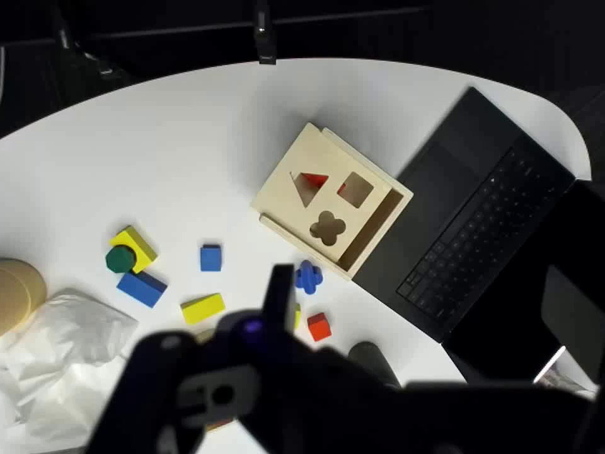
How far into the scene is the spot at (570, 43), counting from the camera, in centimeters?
Roughly 149.4 cm.

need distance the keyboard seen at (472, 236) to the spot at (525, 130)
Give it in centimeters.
My estimate is 18.4 cm.

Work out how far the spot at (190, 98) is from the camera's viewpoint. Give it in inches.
Maybe 25.9 in.

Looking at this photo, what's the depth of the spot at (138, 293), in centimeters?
About 68.4 cm from the camera.

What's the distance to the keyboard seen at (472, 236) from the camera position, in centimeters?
About 72.0 cm from the camera.

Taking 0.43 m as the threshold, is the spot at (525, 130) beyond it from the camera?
Yes.

